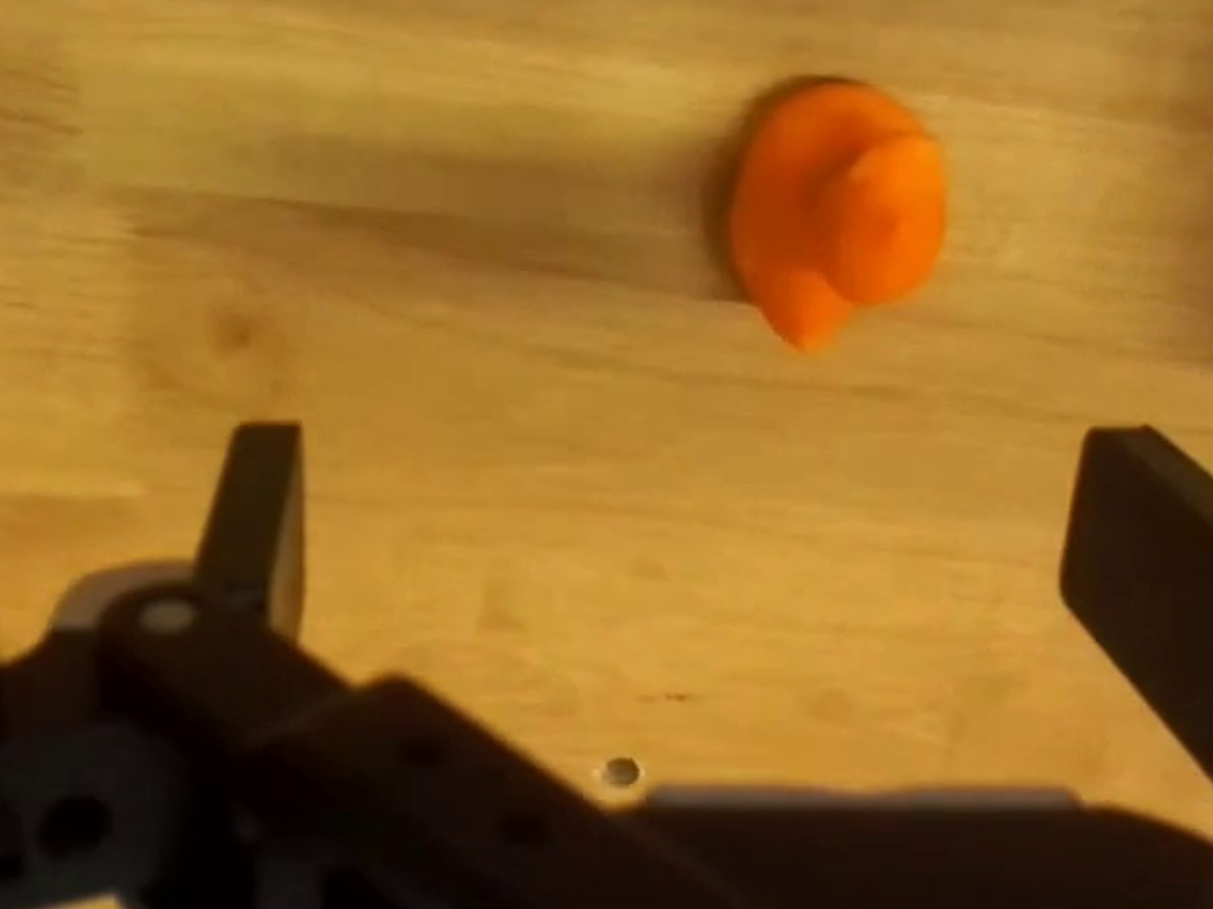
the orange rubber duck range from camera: 25.9 cm
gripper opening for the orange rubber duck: 4.7 cm
